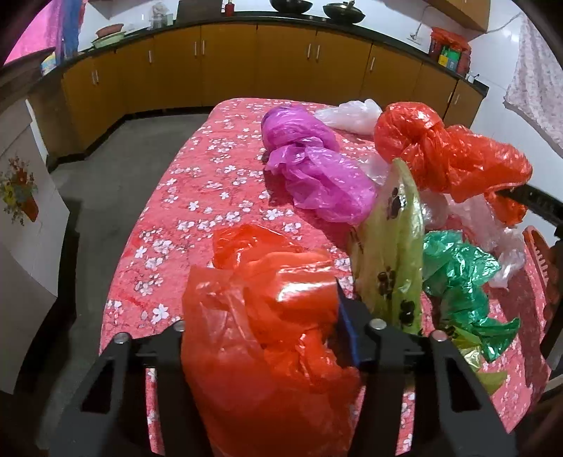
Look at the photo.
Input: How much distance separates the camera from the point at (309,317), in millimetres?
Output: about 80 mm
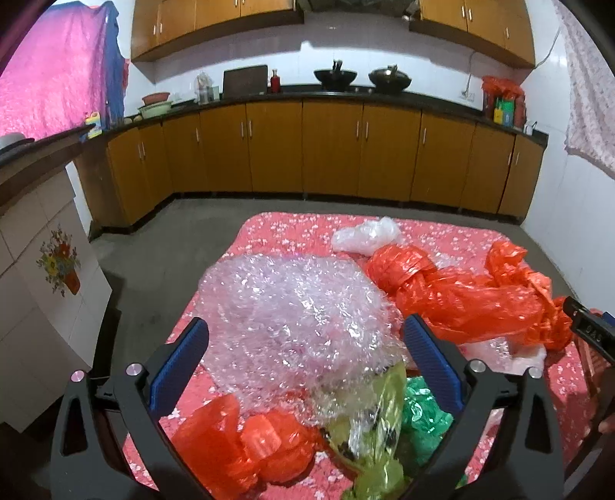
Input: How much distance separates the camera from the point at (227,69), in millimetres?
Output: about 1613 mm
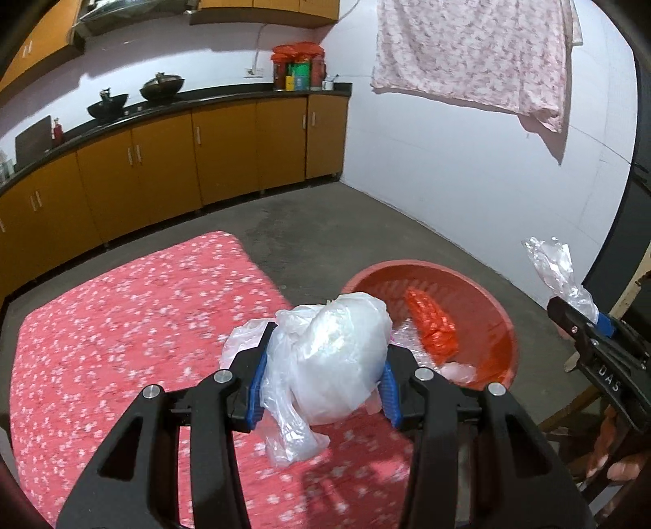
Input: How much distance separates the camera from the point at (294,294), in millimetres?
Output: about 1041 mm
